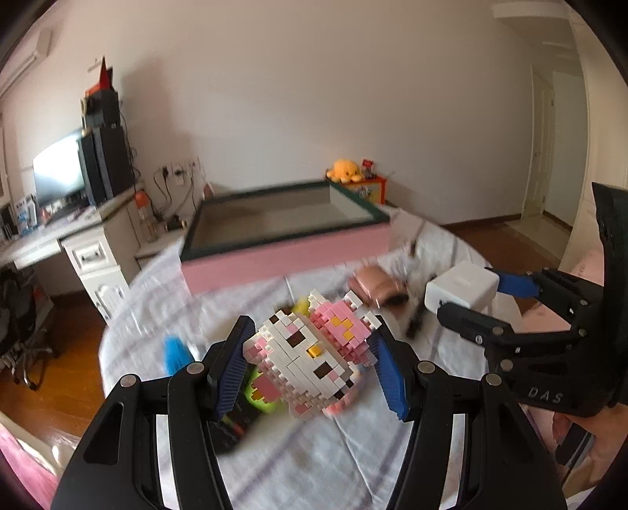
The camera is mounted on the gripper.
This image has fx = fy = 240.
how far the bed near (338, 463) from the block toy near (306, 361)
106 mm
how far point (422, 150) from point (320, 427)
1828 mm
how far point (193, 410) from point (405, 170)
1787 mm
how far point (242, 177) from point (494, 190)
2389 mm
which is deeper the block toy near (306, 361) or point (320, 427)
point (320, 427)
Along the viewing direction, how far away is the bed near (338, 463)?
116 mm
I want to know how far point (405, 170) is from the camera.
1543 mm
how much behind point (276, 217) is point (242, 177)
832 mm
